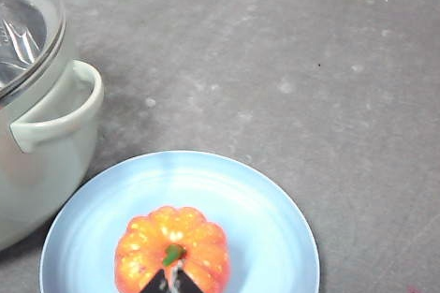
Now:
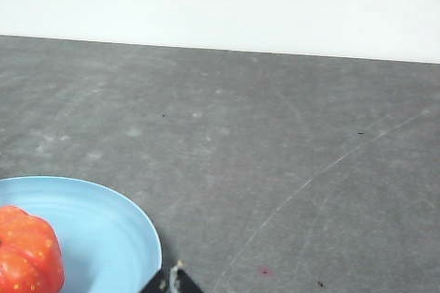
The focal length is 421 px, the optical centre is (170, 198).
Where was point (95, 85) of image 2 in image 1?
[245, 10]
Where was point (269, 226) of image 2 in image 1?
[424, 237]
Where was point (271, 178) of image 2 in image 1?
[435, 174]
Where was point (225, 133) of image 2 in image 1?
[388, 100]
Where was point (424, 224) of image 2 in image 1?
out of view
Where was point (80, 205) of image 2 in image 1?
[236, 186]
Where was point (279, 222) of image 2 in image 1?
[436, 235]
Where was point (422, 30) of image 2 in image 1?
out of view
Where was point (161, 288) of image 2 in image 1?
on the gripper
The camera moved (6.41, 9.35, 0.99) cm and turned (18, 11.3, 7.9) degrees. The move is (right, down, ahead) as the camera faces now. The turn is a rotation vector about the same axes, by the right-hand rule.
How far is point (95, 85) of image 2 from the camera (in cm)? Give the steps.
Match in image 1: (245, 10)
Lens distortion: small
With the camera's turn undone = (245, 10) rotated by (-18, -11.3, -7.9) degrees = (143, 152)
Parallax in y = 152 − 85 = 67 px
Pixels from centre = 152 − 198 = -46 px
Depth = (focal length × move down − pixels from centre × move ahead) ÷ parallax = (421 × 9.35 − (-46) × 0.99) ÷ 67 = (3936.35 − (-45.54)) ÷ 67 = 3981.89 ÷ 67 = 59.4 cm
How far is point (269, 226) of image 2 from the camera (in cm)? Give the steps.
Match in image 1: (424, 237)
Lens distortion: small
With the camera's turn undone = (424, 237) rotated by (-18, -11.3, -7.9) degrees = (345, 338)
Parallax in y = 338 − 226 = 112 px
Pixels from centre = 338 − 198 = 140 px
Depth = (focal length × move down − pixels from centre × move ahead) ÷ parallax = (421 × 9.35 − 140 × 0.99) ÷ 112 = (3936.35 − 138.6) ÷ 112 = 3797.75 ÷ 112 = 33.9 cm
